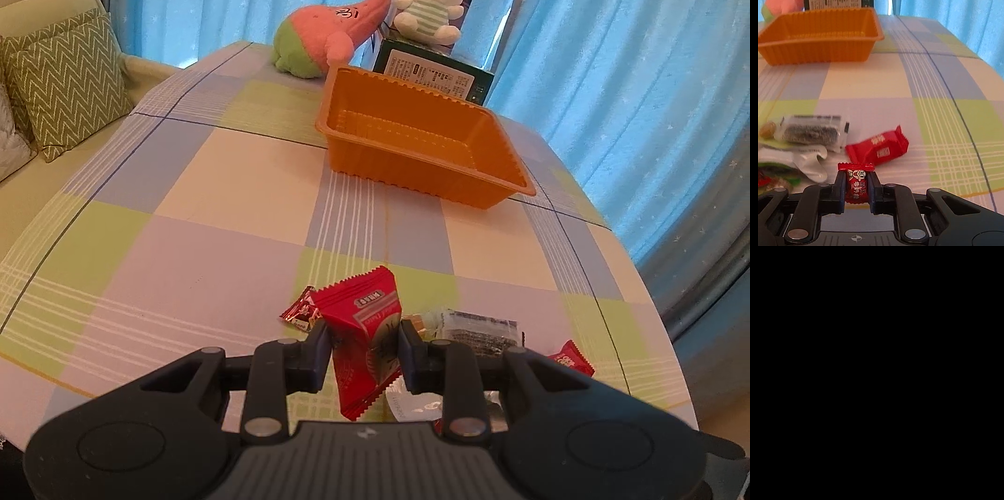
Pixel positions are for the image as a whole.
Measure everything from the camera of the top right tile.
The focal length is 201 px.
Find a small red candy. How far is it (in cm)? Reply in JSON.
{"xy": [856, 185], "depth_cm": 11.9}
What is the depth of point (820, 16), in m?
0.464
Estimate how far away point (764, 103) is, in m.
0.300
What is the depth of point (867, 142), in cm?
21.0
